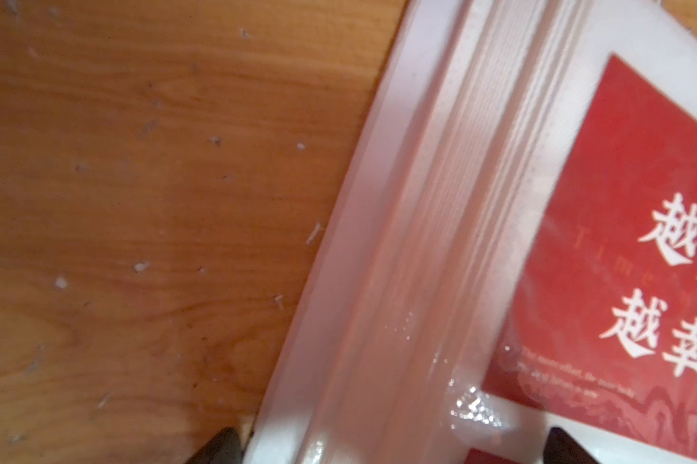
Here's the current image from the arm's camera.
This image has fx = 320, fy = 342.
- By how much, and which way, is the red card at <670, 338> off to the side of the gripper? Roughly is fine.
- 9 centimeters to the right
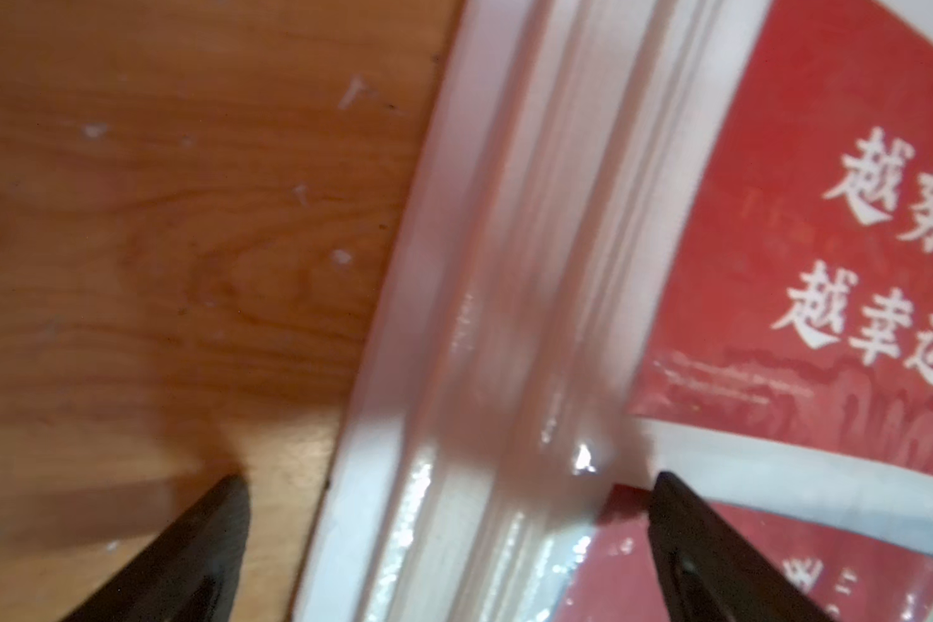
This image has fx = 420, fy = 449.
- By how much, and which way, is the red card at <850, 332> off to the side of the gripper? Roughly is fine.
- 10 centimeters to the right
